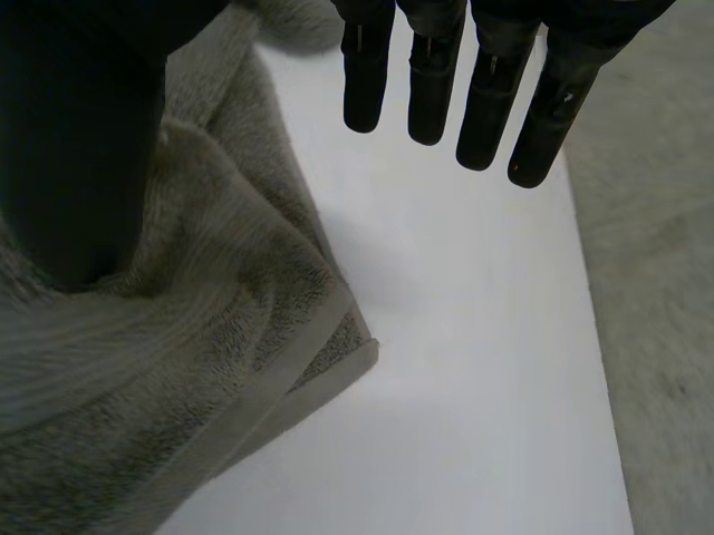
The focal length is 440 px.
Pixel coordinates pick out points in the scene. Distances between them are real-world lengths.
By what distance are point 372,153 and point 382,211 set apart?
4.7 centimetres

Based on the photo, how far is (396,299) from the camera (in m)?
0.314

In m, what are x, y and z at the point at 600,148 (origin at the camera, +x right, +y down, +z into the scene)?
(0.352, -0.164, 0.621)

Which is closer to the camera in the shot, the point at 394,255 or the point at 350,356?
the point at 350,356

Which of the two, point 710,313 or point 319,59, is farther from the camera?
point 710,313

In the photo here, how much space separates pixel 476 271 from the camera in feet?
1.299

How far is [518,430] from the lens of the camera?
380 millimetres

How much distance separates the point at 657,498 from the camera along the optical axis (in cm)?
49.0

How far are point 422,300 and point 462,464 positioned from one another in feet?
0.402

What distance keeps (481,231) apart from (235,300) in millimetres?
270

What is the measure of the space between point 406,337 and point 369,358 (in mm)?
41

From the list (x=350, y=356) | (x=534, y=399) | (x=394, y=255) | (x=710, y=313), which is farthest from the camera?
(x=710, y=313)

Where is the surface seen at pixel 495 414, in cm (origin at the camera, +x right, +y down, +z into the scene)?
(11.8, 12.5, 36.3)

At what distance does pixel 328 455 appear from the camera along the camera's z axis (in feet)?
0.804

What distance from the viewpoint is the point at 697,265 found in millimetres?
507

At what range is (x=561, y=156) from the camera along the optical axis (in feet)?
2.130

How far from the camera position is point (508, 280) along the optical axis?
43.2cm
